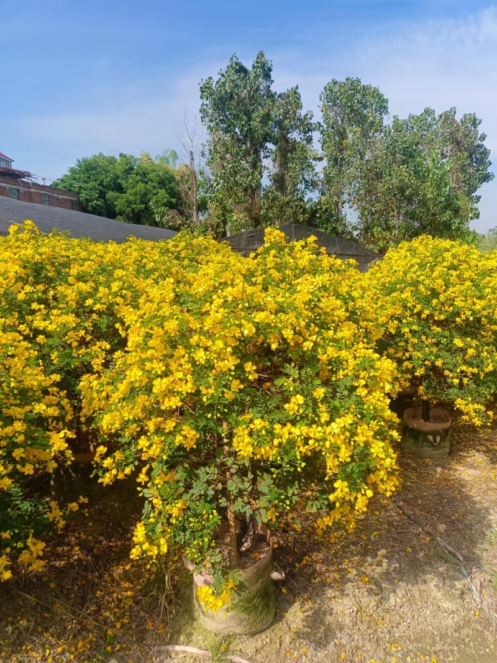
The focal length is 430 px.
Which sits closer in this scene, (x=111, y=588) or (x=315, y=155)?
(x=111, y=588)

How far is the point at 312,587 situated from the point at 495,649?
4.11ft

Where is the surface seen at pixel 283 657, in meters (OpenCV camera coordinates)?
(0.23, 2.09, 2.78)

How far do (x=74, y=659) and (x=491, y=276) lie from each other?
5.22 metres

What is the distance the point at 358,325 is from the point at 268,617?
2.19 metres

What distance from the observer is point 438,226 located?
55.3ft

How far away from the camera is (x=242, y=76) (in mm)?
17016

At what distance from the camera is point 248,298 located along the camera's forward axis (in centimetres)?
258

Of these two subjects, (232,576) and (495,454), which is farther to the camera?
(495,454)

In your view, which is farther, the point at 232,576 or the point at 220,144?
the point at 220,144

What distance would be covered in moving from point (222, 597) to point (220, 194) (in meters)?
16.3

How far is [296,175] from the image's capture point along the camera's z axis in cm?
1678

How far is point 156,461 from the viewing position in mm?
2529

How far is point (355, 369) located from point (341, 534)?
6.96 ft

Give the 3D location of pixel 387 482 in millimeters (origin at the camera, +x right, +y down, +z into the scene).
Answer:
(829, 897, 2568)

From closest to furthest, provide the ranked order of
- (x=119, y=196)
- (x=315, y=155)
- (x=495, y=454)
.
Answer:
(x=495, y=454) < (x=315, y=155) < (x=119, y=196)

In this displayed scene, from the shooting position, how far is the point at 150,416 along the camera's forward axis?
2.54 metres

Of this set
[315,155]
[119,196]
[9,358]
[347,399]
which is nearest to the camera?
[347,399]

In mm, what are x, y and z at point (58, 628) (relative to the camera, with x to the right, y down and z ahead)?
(-1294, 2017, 2936)

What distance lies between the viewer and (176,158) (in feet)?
126

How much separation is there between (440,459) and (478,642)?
2.61m

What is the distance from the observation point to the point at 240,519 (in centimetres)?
317

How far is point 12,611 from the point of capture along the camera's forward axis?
3.01 m
